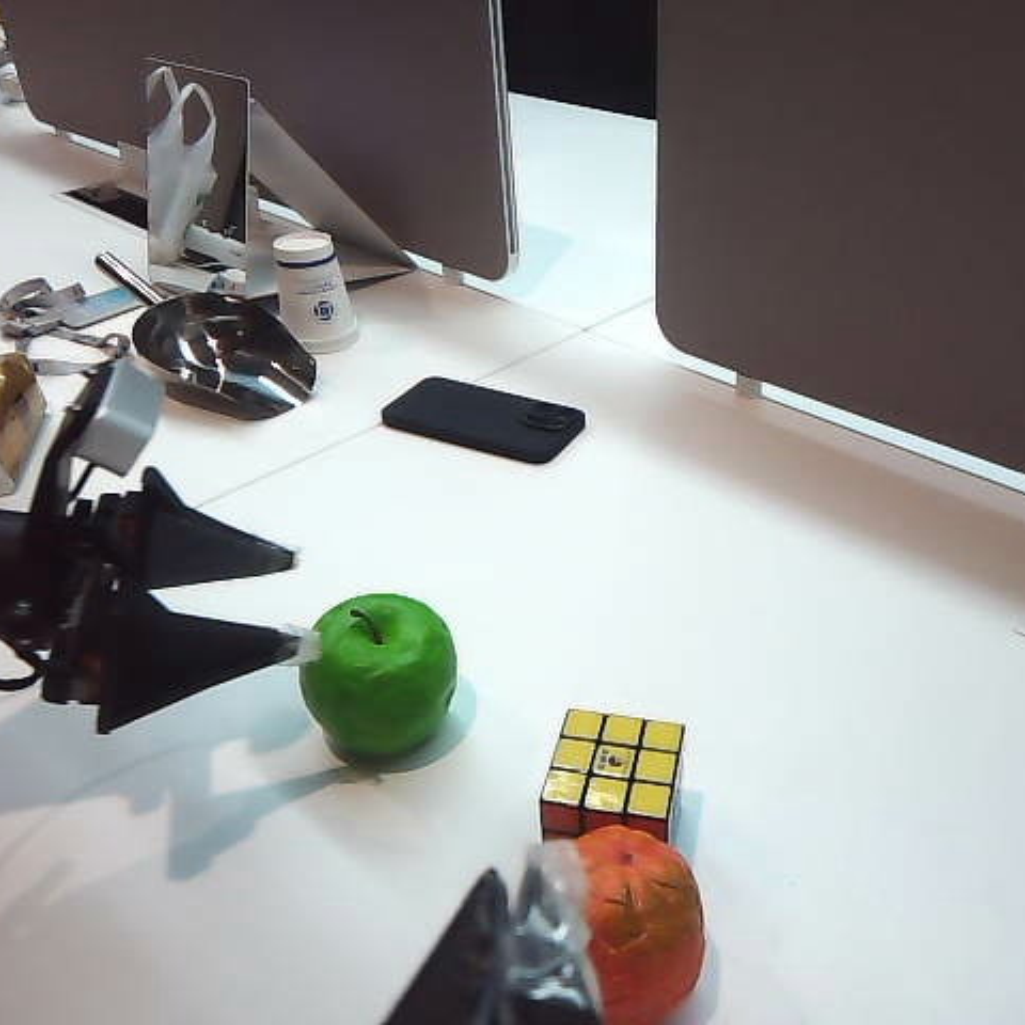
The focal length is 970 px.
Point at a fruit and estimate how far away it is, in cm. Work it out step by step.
Position in the image: (379, 684)
Edges: (379, 594), (379, 757)
Span in the image = 757 - 594 = 163 px
Real span ~ 8.4 cm
Distance = focal length * real span / span in the image = 970 * 8.4 / 163 = 50.0 cm
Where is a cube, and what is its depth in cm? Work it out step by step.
Position in the image: (618, 763)
Edges: (548, 772), (675, 786)
Span in the image = sqrt((675 - 548)**2 + (786 - 772)**2) = 128 px
Real span ~ 5.7 cm
Distance = focal length * real span / span in the image = 970 * 5.7 / 128 = 43.2 cm
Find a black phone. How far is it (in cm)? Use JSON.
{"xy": [464, 415], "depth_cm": 81.1}
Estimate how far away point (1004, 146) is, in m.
0.607
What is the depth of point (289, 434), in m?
0.809
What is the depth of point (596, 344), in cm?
94.3
